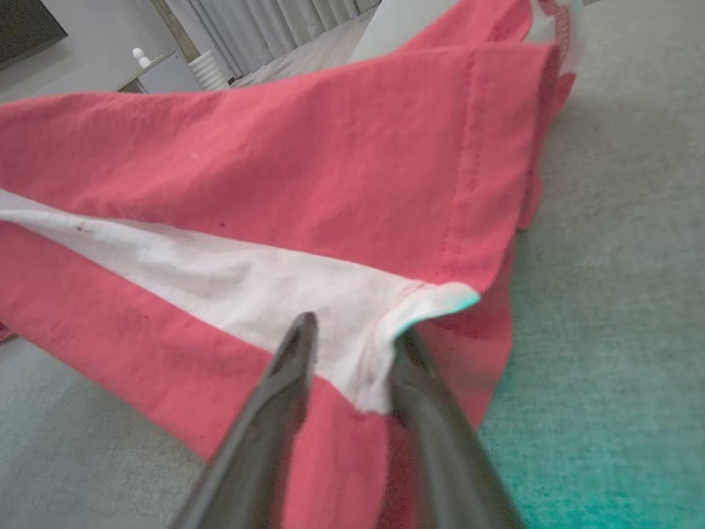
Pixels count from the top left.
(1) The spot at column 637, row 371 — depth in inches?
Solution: 3.6 inches
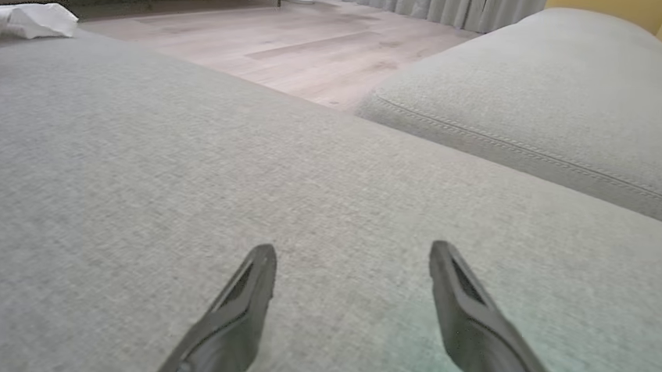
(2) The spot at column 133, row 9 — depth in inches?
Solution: 89.6 inches
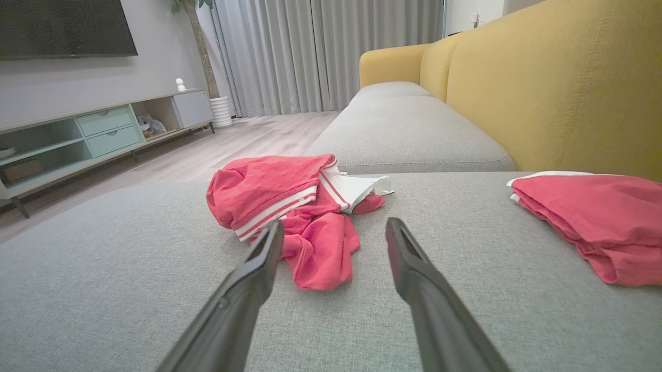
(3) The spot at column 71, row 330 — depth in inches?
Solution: 9.0 inches
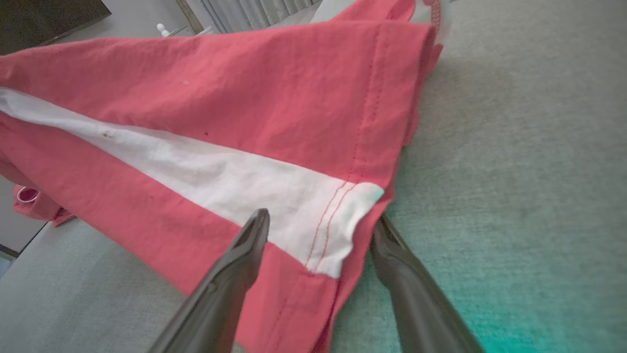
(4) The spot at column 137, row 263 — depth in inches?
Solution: 7.1 inches
